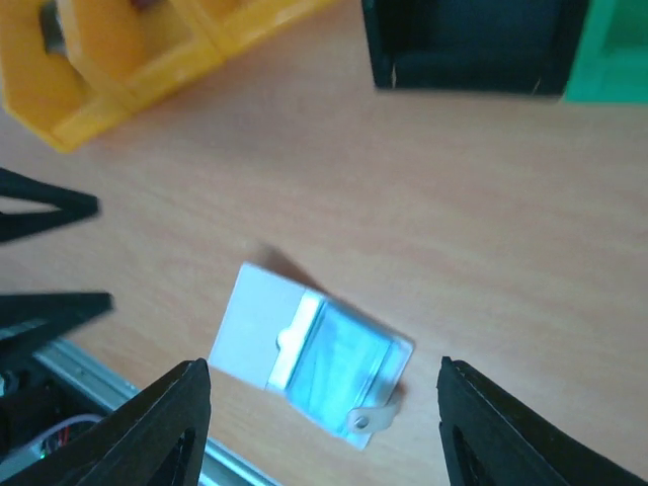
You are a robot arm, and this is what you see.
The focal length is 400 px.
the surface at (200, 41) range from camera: 33 centimetres.
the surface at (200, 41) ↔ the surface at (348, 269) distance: 23 centimetres.
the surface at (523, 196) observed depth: 27 centimetres.
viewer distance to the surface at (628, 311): 25 centimetres.
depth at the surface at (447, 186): 29 centimetres.
